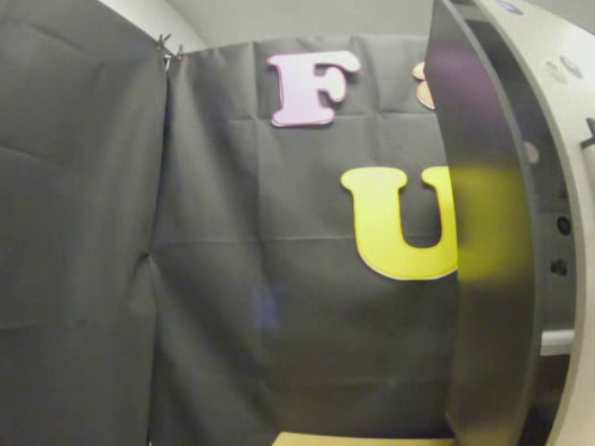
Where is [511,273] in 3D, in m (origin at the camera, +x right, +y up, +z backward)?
(0.298, -0.062, -0.429)

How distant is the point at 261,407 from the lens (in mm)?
824

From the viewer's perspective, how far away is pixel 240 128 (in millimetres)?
1027

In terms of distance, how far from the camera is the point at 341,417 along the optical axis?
30.97 inches

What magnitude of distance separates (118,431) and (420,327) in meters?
0.775

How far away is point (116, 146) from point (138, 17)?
5.074ft

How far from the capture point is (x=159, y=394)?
32.07 inches

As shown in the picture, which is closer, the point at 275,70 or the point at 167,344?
the point at 167,344

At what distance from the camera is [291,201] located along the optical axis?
0.928m

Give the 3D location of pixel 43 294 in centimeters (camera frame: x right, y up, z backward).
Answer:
(-49.2, -14.5, -56.1)

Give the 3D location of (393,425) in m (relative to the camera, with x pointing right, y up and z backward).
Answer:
(0.273, -0.562, -0.762)

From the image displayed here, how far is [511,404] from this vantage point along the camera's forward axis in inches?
13.83

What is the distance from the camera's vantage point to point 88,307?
659 millimetres

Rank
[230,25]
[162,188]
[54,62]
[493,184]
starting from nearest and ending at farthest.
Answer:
1. [493,184]
2. [54,62]
3. [162,188]
4. [230,25]

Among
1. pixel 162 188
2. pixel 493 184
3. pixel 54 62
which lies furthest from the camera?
pixel 162 188

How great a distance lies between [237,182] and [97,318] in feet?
1.766

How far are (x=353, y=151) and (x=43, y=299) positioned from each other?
0.856 metres

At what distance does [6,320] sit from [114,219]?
39.6cm

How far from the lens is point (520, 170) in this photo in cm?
39.1

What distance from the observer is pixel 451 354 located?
30.19 inches

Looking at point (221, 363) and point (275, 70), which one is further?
point (275, 70)

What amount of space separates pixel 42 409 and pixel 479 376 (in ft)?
2.655

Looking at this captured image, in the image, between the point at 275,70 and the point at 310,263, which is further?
the point at 275,70
